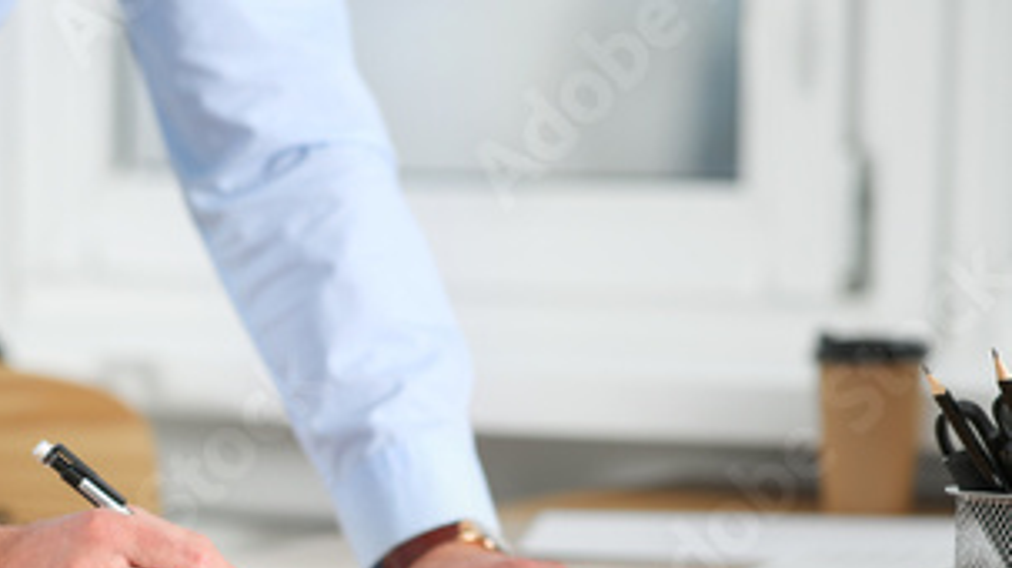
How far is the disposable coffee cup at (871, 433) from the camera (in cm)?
225.1
